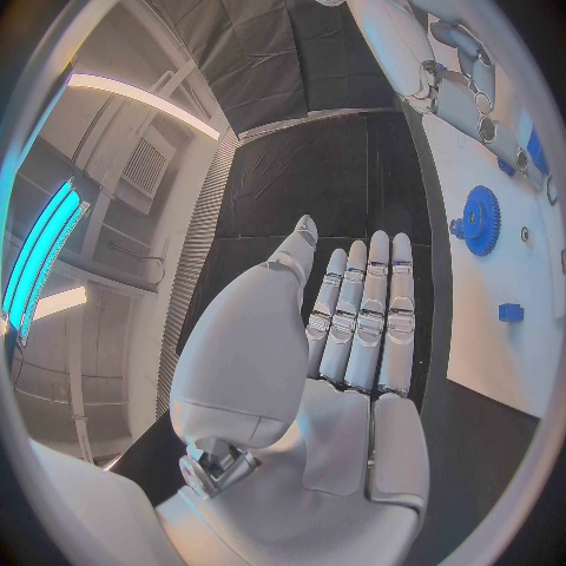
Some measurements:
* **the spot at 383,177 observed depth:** 63 cm
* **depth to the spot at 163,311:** 118 cm
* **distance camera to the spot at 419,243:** 53 cm
